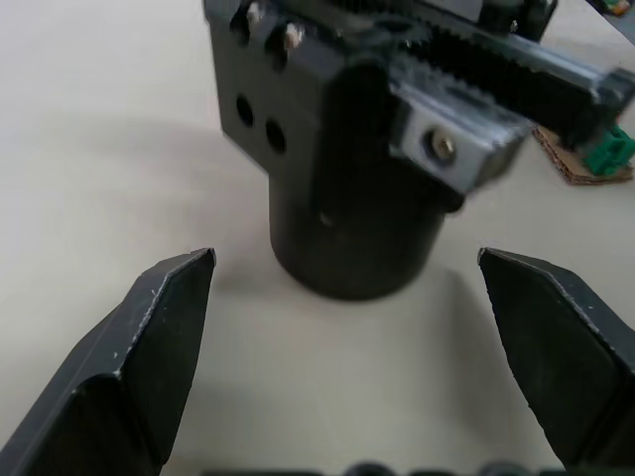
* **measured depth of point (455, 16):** 7 centimetres
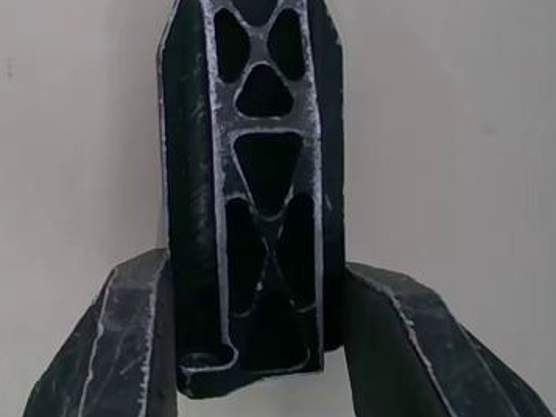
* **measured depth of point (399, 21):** 10 centimetres
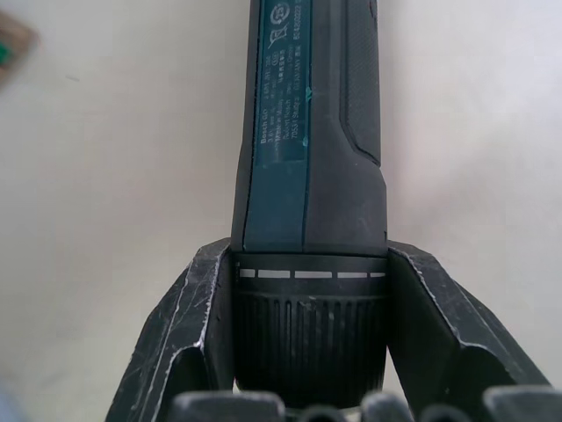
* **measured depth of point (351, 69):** 8 centimetres
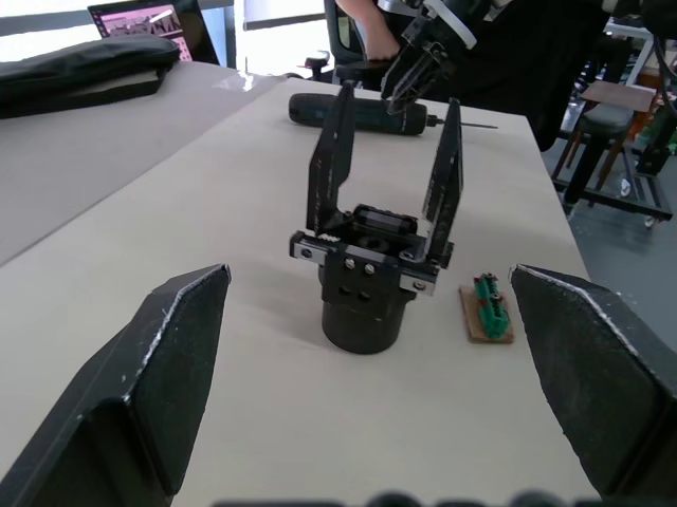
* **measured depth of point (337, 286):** 21 centimetres
